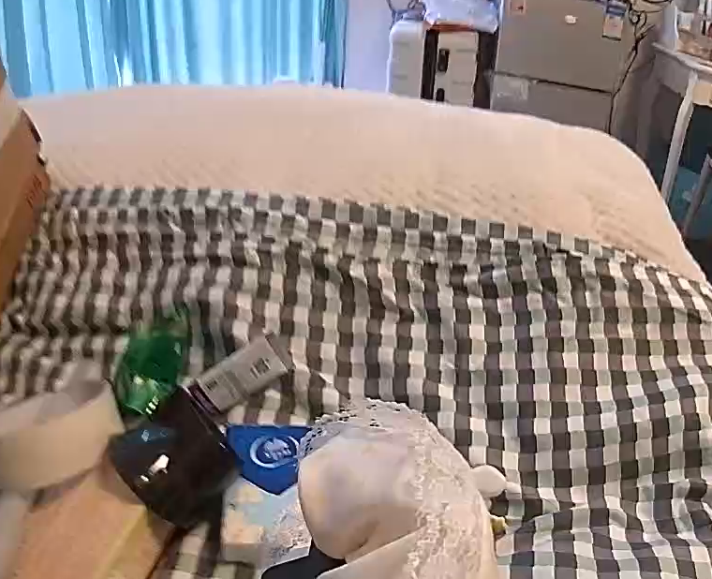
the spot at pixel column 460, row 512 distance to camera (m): 0.08
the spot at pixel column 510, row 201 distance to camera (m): 0.39
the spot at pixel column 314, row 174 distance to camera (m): 0.43
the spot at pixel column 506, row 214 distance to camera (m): 0.38
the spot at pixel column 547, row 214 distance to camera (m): 0.38
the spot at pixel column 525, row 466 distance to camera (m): 0.29
